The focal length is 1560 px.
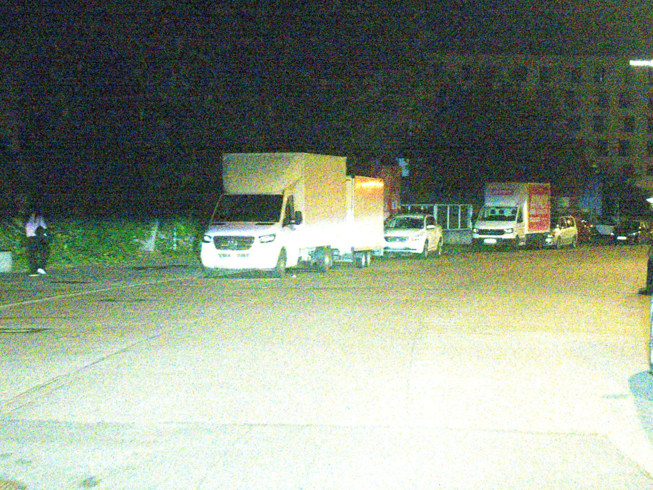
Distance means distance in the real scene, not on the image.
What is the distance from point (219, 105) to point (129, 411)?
31.5 metres

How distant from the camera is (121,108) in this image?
46.3 m

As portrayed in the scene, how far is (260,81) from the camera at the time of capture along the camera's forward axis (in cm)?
4707

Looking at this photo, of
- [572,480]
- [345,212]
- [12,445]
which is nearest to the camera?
[572,480]

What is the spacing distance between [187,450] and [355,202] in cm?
3351

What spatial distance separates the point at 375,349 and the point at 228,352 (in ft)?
6.38

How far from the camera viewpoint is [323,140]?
2330 inches

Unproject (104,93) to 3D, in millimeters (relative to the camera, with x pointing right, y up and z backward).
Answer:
(-6801, 4622, -47885)

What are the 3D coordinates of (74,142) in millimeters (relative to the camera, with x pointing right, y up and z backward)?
(-7361, 2970, -45708)

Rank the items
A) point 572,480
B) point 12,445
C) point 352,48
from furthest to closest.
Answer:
point 352,48
point 12,445
point 572,480

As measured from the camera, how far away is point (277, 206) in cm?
3925

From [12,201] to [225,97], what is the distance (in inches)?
309

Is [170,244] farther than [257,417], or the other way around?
[170,244]

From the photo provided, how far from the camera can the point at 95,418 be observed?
40.3 ft

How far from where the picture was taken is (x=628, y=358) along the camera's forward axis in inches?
745

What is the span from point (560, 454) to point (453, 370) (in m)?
5.62

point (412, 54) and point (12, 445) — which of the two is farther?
point (412, 54)

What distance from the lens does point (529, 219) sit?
71.9m

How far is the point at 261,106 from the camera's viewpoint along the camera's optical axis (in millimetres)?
46616

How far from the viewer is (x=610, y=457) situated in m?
10.7

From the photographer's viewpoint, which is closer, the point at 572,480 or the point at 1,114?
the point at 572,480

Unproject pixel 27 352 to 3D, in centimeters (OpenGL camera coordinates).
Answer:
(-348, -125, -1822)

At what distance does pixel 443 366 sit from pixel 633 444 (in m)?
5.57
